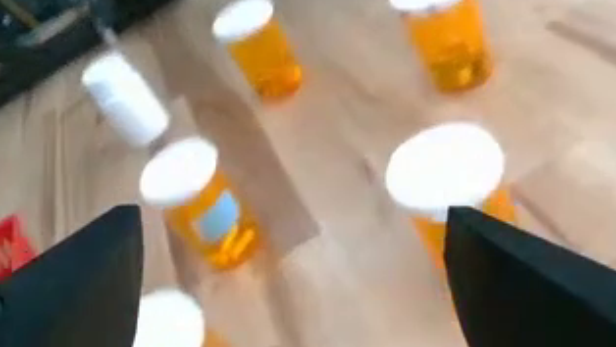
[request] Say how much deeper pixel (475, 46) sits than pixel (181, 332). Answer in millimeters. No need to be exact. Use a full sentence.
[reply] Behind pixel (181, 332), at a greater camera distance, sits pixel (475, 46), by 107 mm.
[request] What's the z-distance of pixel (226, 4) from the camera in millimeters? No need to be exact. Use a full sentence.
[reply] Seen from the camera, pixel (226, 4) lies at a depth of 626 mm.
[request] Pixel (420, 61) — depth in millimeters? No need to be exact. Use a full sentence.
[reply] Judging by eye, pixel (420, 61) is 422 mm from the camera.
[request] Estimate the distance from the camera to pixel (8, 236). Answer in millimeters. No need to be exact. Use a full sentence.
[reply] Pixel (8, 236) is at a depth of 397 mm.
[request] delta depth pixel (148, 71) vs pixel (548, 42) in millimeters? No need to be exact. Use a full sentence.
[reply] In this image, pixel (148, 71) is behind pixel (548, 42) by roughly 216 mm.
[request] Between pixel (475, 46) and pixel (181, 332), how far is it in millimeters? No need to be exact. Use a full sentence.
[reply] Pixel (181, 332) and pixel (475, 46) sit about 225 mm from each other.
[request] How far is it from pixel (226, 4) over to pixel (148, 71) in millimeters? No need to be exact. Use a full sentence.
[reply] A straight line from pixel (226, 4) to pixel (148, 71) would be 105 mm long.
